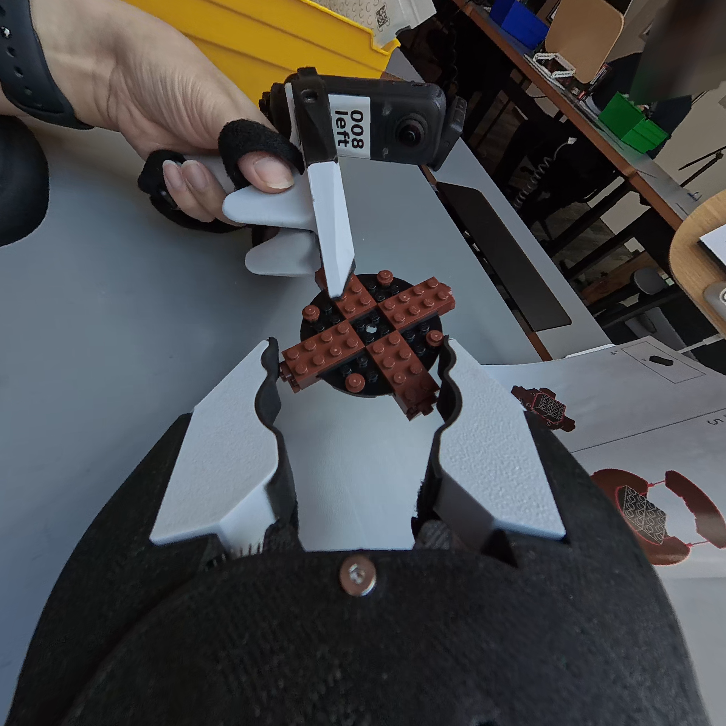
If you stretched a string from the point at (688, 473) straight to the point at (284, 220), how long would it be? Answer in inches. Roughly is fine. Number only.
10
Along the viewing direction, how far away is the point at (688, 473)? Answer in inches. Roughly is fine. Number only.
7
Checking: how far is the point at (200, 71) from the point at (273, 201)? Answer in inches. Roughly is fine. Number only.
3
Compute the depth of the point at (385, 504) in camera coordinates. Answer in inches. Roughly is fine. Number only.
7
How far away does the point at (273, 201) sit from the point where this was shot? Answer in inches. Roughly is fine. Number only.
6
In three-dimensional space, how far apart are the point at (328, 315) and the point at (329, 261)? Answer in inches. Roughly is fine. Number only.
1
